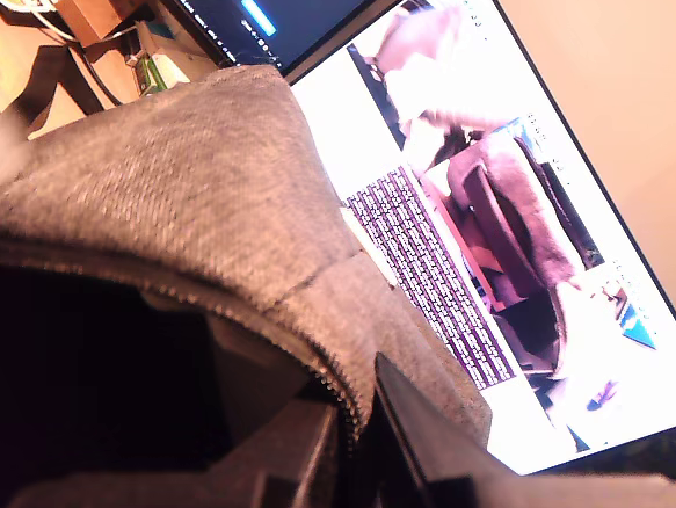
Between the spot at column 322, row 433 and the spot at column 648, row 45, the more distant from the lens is the spot at column 648, row 45.
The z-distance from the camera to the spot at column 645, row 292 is 53 cm.
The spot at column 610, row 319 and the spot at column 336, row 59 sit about 42 cm from each other.
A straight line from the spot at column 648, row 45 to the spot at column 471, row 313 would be 36 cm long.
